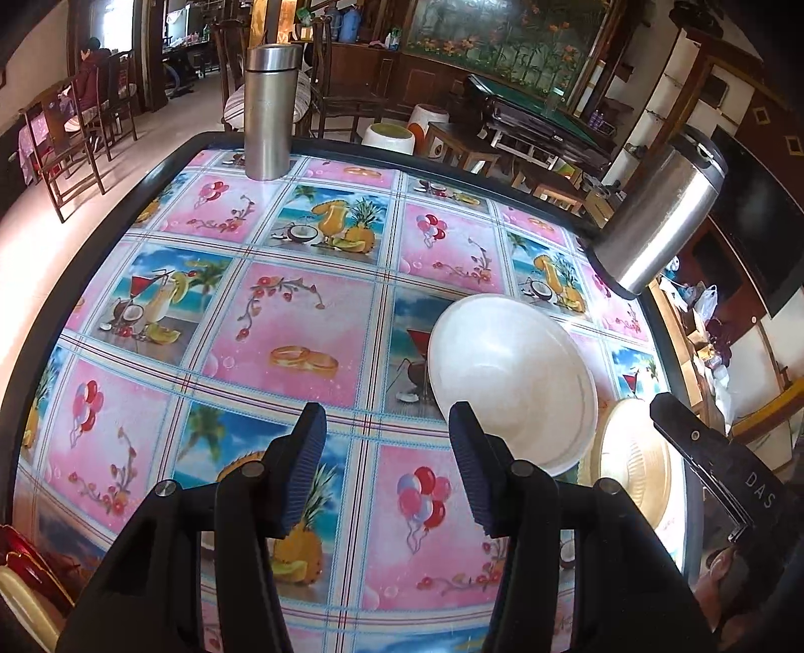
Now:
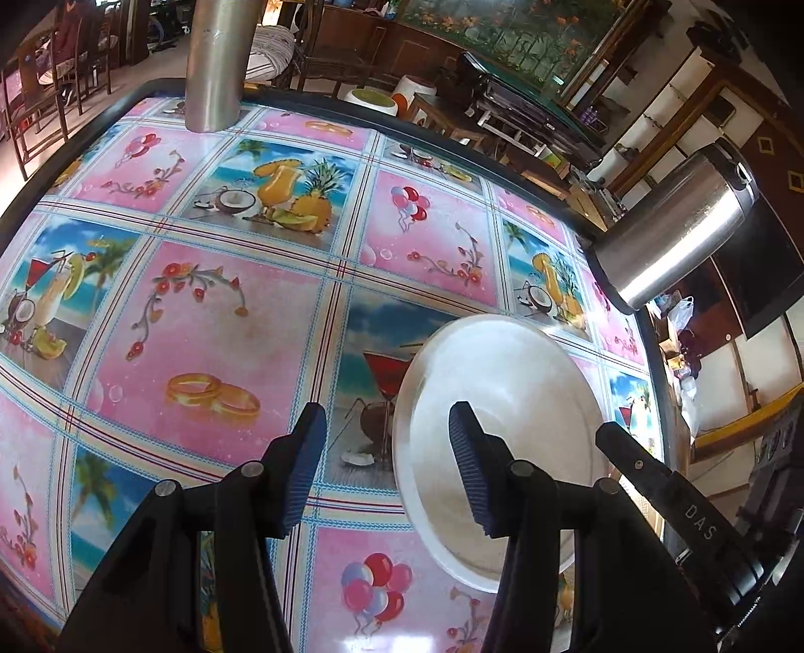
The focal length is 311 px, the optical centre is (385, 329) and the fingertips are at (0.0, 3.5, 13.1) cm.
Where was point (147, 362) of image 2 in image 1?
[253, 341]
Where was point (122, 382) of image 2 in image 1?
[234, 354]
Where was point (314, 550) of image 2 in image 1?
[377, 462]
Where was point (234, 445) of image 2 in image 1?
[321, 390]
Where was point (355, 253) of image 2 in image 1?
[395, 265]
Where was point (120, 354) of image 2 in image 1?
[231, 337]
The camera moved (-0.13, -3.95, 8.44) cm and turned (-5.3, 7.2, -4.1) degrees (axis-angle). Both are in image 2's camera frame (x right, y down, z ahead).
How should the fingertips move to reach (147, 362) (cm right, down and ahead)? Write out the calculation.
In image 1: (253, 341)
Lens distortion: too large to triangulate
Estimated depth ≈ 13.8 cm
Right of the camera ≈ -13.6 cm
Down from the camera ≈ 1.9 cm
From the fingertips = (right, down, depth) - fingertips = (-13.6, 1.9, 13.8) - (0.0, 3.5, 13.1) = (-13.6, -1.6, 0.7) cm
Is that point where the fingertips would close? no
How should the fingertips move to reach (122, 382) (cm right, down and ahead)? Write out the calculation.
In image 1: (234, 354)
Lens distortion: too large to triangulate
Estimated depth ≈ 12.6 cm
Right of the camera ≈ -14.9 cm
Down from the camera ≈ 3.0 cm
From the fingertips = (right, down, depth) - fingertips = (-14.9, 3.0, 12.6) - (0.0, 3.5, 13.1) = (-14.9, -0.5, -0.5) cm
Is that point where the fingertips would close? no
